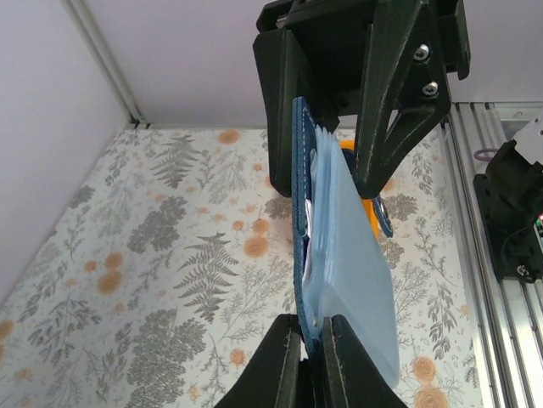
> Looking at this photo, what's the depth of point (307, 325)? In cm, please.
roughly 8.1cm
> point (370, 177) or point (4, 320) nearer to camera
point (370, 177)
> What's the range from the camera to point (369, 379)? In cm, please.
roughly 6.0cm
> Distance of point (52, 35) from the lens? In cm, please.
roughly 68.3cm
